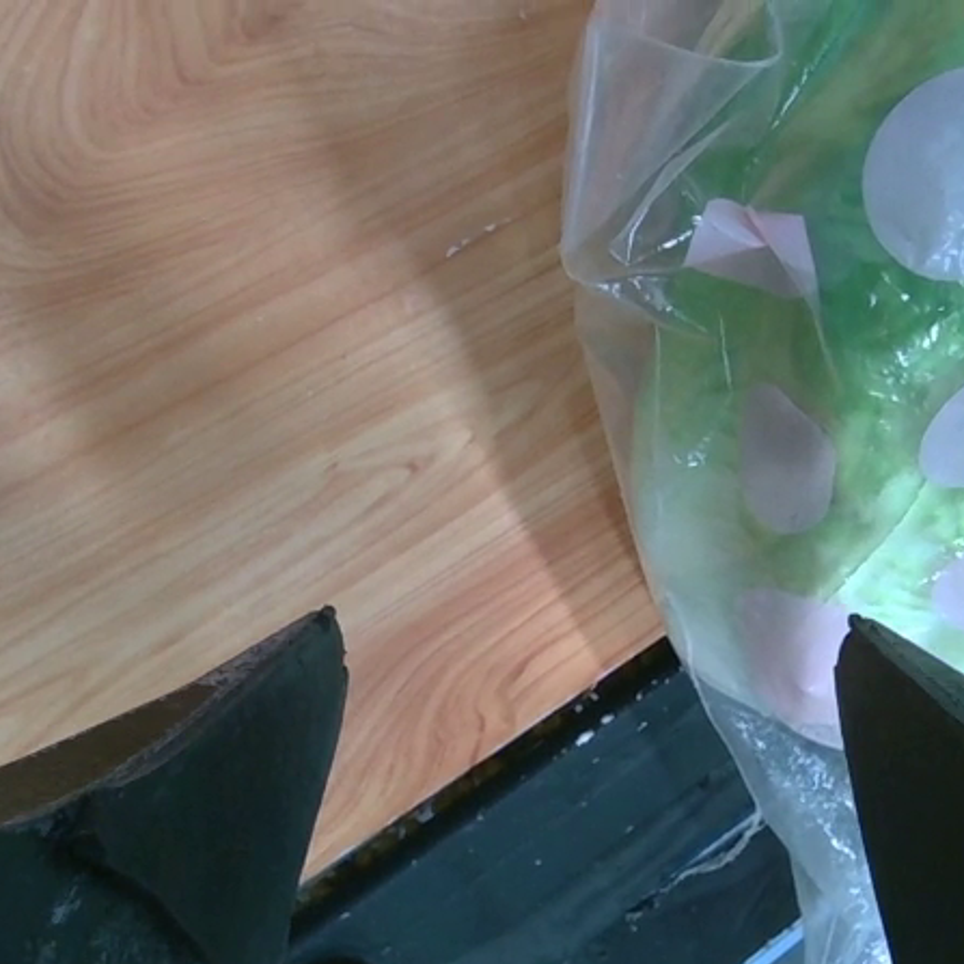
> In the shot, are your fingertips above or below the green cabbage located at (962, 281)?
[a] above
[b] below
[b] below
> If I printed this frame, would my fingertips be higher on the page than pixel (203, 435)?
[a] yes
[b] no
[b] no
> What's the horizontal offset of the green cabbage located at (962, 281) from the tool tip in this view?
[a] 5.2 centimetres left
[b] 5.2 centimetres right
[b] 5.2 centimetres right
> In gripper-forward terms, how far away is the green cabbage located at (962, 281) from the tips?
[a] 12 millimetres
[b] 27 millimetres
[b] 27 millimetres
